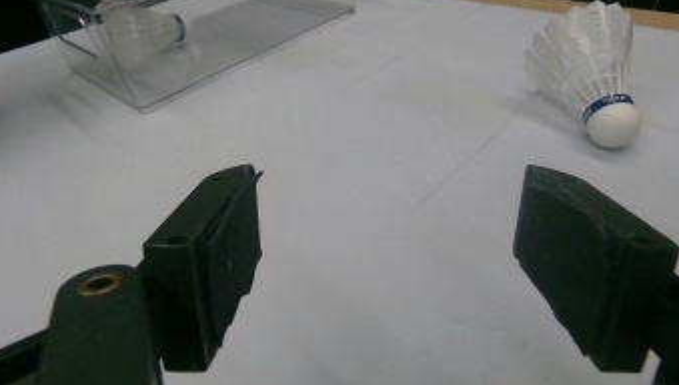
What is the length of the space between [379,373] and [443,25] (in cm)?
33.4

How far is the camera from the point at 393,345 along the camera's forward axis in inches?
6.43

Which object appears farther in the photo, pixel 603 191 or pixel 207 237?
pixel 603 191

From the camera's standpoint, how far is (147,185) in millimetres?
260

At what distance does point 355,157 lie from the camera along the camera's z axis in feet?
0.840

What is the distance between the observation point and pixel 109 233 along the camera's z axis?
232mm

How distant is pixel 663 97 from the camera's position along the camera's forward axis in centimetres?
26.6

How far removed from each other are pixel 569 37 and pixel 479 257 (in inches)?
5.72

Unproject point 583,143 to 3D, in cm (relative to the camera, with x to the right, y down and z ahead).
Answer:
(13.8, -2.8, 24.0)

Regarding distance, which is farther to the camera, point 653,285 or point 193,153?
point 193,153

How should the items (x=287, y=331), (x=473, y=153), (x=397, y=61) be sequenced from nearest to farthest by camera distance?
(x=287, y=331) → (x=473, y=153) → (x=397, y=61)

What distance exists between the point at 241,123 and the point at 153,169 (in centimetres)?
6.5

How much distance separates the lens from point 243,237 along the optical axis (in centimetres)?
8.8

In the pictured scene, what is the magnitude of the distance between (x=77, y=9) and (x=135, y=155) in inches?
4.45

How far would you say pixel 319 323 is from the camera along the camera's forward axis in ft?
0.573

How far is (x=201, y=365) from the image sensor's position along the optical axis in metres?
0.074

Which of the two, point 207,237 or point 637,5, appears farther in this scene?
point 637,5

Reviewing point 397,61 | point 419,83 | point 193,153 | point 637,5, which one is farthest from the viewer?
point 637,5

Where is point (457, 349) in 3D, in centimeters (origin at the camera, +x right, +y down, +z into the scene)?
(4.3, 5.8, 15.9)

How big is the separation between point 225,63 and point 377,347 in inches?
11.19

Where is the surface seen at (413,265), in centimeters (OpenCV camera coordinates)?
(3.3, 3.2, 19.1)

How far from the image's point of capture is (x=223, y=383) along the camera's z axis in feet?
0.528

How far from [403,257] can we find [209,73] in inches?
9.80
